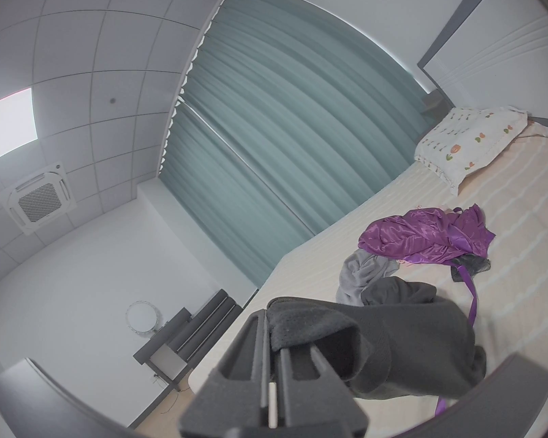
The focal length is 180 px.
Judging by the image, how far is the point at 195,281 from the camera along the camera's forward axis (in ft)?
9.002

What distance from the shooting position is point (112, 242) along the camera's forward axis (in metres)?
2.213

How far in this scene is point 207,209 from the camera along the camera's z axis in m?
2.665

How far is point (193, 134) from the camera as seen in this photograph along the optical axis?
6.991 ft

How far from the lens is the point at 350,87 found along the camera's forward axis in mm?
1180

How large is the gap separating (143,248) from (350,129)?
3.322 meters

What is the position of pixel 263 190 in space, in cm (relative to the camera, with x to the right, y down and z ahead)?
(-11.9, -32.8, 203.2)

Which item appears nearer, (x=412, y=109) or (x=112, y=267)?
(x=412, y=109)

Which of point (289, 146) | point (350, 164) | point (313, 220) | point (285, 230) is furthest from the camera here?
point (285, 230)

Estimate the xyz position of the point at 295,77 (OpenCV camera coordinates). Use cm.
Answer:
(20.6, -125.9, 131.9)

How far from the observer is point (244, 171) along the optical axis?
2.030 meters

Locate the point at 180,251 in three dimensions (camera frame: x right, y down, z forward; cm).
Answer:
(-160.2, 56.1, 274.3)

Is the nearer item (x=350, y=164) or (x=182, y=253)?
(x=350, y=164)

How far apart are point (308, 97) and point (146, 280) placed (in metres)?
3.223

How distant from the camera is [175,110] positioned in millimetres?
2071

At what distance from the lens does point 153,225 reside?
9.207 ft

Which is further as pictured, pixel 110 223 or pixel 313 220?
pixel 110 223

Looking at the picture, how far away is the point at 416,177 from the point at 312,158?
3.174 ft

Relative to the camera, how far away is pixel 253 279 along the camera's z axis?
293.5 cm

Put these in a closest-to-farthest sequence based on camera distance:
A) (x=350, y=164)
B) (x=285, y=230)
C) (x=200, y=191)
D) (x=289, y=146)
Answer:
(x=350, y=164) < (x=289, y=146) < (x=285, y=230) < (x=200, y=191)

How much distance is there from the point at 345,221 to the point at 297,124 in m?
0.984

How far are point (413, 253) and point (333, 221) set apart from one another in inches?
54.61

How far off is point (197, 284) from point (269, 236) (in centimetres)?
157.6
